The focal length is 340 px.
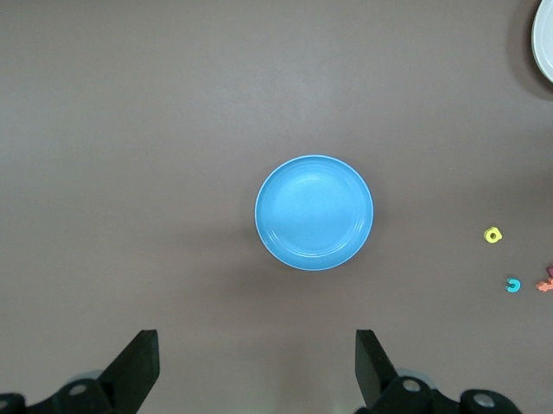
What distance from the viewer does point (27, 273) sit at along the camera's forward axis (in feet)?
2.016

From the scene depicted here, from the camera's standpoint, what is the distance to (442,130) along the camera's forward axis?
55.5 cm

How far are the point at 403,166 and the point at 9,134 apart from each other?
2.211 feet

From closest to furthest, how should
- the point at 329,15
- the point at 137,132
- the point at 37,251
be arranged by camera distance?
the point at 329,15 → the point at 137,132 → the point at 37,251

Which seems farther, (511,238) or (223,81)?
(511,238)

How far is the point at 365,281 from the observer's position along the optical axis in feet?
1.987

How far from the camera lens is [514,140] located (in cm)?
55.6

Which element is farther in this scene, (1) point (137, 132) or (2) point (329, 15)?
(1) point (137, 132)

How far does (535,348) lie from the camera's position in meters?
0.624

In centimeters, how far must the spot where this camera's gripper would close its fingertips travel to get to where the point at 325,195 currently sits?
42.7

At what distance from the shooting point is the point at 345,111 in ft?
1.813

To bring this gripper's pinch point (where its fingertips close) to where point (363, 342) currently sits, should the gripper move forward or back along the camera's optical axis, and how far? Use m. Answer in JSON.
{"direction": "back", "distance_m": 0.028}

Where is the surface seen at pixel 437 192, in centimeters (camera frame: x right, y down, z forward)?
(27.3, -3.1, 57.4)

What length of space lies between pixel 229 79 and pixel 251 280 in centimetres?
35.0

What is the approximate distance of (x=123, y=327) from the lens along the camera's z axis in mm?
631

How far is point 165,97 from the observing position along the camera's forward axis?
55.3cm

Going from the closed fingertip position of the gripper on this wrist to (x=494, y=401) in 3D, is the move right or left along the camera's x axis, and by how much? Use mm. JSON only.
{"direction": "right", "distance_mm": 71}

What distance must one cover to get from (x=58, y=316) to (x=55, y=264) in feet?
0.345

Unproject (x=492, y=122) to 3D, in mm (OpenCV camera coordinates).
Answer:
(354, -146, 551)

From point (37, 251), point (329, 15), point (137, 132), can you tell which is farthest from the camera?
point (37, 251)

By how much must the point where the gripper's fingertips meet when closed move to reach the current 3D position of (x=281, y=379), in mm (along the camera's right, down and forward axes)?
(14, 266, 482)

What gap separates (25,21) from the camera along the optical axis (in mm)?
535

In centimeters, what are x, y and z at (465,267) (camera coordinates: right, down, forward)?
(33.5, 10.3, 59.8)

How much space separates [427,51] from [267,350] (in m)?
0.593

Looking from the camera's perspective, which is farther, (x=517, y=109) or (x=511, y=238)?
(x=511, y=238)

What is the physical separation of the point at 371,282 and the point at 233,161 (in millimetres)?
327

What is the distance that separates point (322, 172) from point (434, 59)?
253mm
